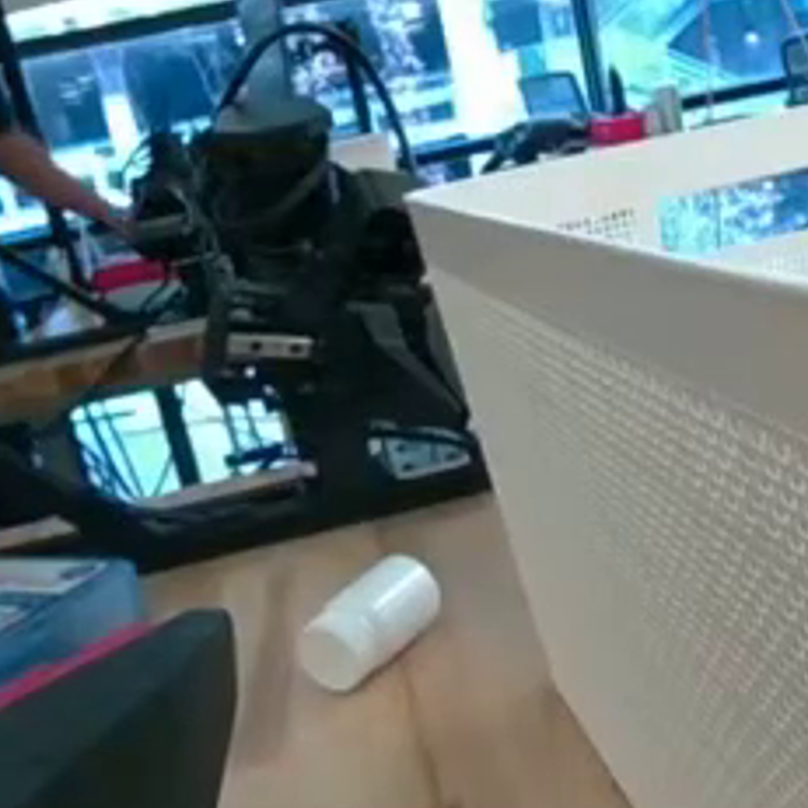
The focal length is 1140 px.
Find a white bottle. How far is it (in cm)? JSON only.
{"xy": [383, 610], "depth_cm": 55.2}
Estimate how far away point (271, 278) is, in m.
0.604
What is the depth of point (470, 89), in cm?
433.4
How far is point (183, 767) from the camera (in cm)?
9.2
